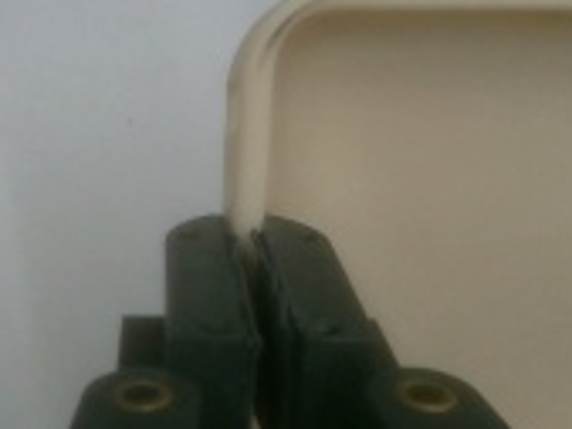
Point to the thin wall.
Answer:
[242,184]

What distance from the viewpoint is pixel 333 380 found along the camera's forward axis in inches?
2.99

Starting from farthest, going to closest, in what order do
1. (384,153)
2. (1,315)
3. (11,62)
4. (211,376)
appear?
(11,62), (1,315), (384,153), (211,376)

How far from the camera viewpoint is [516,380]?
0.481 feet

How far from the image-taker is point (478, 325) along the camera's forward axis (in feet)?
0.47

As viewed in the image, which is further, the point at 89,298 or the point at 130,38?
the point at 130,38

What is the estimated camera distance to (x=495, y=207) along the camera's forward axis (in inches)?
5.47

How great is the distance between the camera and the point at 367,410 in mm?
71

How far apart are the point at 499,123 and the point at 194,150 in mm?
98

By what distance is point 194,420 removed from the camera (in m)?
0.07

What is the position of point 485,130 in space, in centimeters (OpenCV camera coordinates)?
(3.4, -1.5, 13.5)

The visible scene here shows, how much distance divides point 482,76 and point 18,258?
4.68 inches

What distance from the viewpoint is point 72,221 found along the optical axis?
191 mm

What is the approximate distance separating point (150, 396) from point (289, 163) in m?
0.06

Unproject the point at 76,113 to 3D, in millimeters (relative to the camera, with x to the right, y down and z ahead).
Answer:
(-60, -29, 205)

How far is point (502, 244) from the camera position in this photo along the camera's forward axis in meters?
0.14

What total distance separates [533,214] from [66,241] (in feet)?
0.37

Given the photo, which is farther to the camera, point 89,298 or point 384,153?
point 89,298
